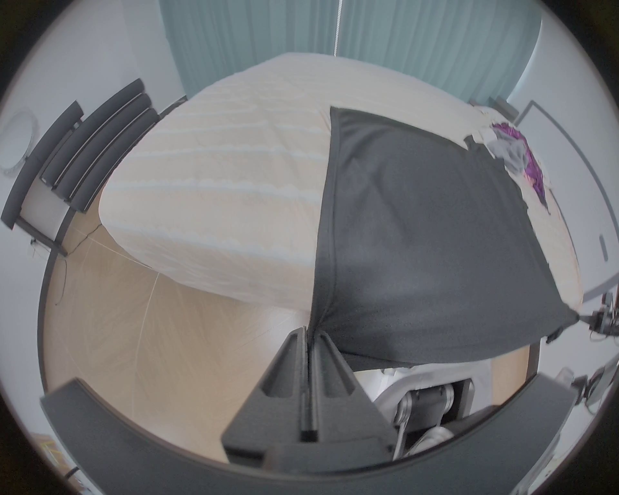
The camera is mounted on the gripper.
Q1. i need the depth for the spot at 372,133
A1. The spot at 372,133 sits about 10.1 inches away.

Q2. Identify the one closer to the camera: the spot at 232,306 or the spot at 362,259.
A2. That would be the spot at 362,259.

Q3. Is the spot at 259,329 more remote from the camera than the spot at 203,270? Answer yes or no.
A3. Yes.

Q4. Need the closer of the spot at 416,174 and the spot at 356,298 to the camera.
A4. Looks like the spot at 356,298.

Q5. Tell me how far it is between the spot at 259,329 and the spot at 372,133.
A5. Straight line: 24.3 inches.

